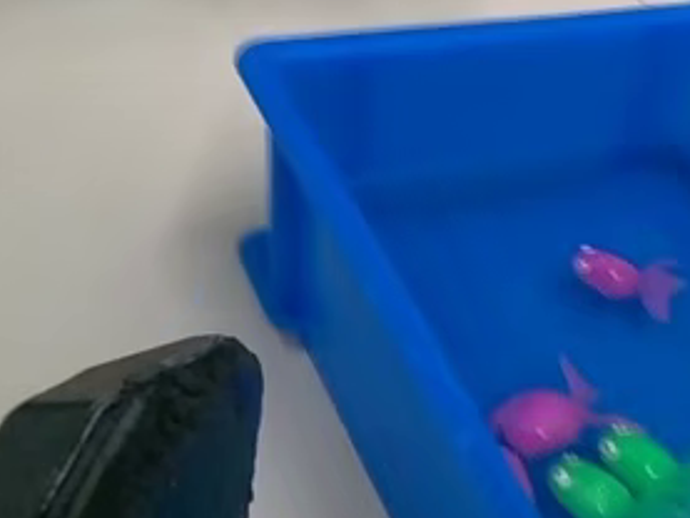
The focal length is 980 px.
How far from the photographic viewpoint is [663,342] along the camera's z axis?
0.30 m

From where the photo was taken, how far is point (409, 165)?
0.31m

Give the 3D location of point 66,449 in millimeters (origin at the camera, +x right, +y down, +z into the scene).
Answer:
(-19, 13, 72)

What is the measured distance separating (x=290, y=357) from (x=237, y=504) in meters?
0.20

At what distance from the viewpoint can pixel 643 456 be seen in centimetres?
25.7

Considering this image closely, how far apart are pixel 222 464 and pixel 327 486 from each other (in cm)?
18.3

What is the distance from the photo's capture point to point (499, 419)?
267 mm

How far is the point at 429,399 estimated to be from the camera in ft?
0.67

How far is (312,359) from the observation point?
0.30 meters

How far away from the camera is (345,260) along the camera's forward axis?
0.23 meters

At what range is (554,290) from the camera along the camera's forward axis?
1.043 feet

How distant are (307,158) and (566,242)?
0.409ft

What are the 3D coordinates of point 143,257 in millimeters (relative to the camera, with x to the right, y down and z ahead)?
(-63, 0, 329)

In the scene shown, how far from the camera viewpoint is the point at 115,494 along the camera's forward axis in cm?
7.0

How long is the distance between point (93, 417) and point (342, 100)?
22.0 cm

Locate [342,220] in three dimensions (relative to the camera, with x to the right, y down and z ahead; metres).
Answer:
(0.000, -0.009, 0.233)
